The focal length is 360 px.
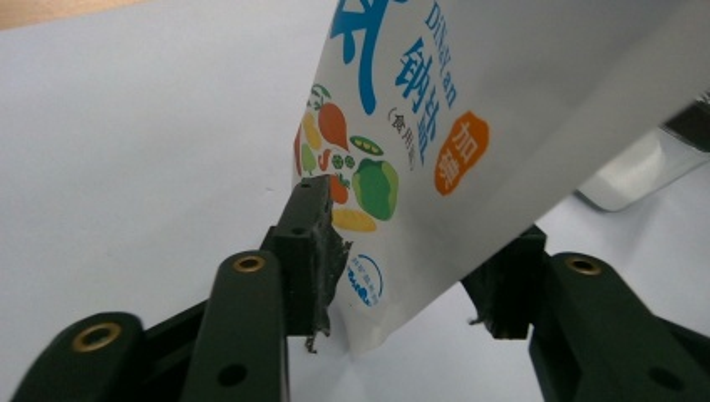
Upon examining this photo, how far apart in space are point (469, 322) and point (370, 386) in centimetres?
5.1

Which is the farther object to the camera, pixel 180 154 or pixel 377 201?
pixel 180 154

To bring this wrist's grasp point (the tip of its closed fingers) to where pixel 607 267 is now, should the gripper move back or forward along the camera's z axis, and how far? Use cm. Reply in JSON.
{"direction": "back", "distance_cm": 4.1}

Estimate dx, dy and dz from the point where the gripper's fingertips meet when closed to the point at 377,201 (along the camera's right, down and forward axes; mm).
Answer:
(-3, -2, 1)

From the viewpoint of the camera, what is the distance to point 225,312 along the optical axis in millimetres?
61

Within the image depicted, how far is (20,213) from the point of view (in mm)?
148

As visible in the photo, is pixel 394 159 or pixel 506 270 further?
pixel 394 159

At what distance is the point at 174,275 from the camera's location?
0.494ft

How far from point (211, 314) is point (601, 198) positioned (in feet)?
0.81

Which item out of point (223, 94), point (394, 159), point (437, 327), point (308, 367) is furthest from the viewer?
point (223, 94)

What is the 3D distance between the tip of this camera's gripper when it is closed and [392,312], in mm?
34

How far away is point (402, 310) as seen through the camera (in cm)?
11.0

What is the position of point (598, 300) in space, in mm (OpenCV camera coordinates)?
(42, 17, 62)

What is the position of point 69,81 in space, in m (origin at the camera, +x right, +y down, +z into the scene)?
(-0.149, -0.063, 0.188)

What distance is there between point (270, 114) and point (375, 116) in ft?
0.41

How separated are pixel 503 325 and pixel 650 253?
0.22 meters

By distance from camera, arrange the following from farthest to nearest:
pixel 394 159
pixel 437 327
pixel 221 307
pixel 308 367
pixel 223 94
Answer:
pixel 223 94, pixel 437 327, pixel 308 367, pixel 394 159, pixel 221 307

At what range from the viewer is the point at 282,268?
78mm

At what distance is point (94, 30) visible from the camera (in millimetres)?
211

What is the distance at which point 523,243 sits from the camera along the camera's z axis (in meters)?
0.07

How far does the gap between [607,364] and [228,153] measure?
7.03 inches

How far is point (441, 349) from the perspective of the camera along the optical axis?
0.533 feet

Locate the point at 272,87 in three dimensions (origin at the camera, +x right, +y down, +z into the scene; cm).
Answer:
(-5.1, -7.0, 22.3)

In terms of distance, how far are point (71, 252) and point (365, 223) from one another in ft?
0.41

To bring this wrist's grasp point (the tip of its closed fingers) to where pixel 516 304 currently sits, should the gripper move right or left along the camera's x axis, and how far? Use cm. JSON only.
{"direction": "right", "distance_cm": 2.5}

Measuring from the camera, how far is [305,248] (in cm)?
7.6

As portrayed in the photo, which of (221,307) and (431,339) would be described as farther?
(431,339)
